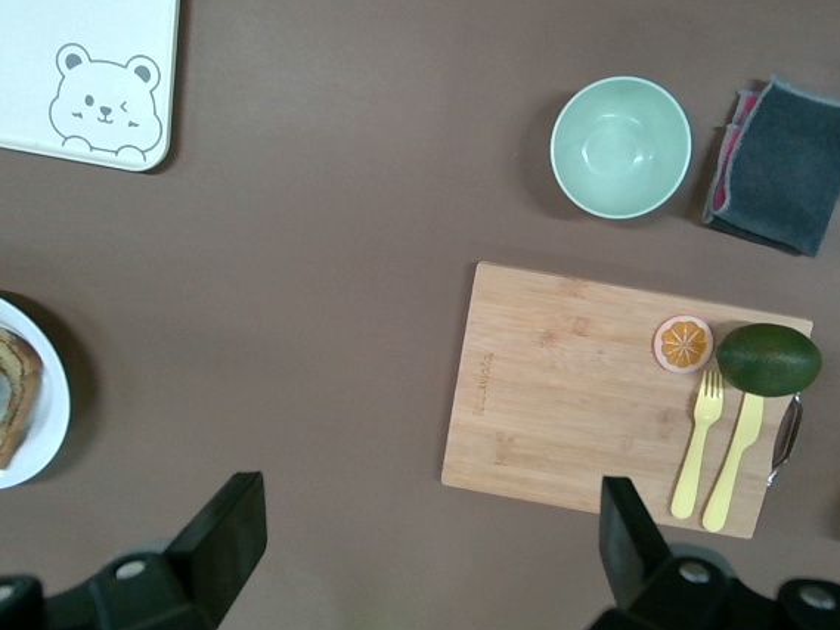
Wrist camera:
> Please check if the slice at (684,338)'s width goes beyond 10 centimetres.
No.
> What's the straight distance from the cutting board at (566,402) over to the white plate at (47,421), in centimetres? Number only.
54.4
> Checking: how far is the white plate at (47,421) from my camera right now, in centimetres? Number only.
59.8
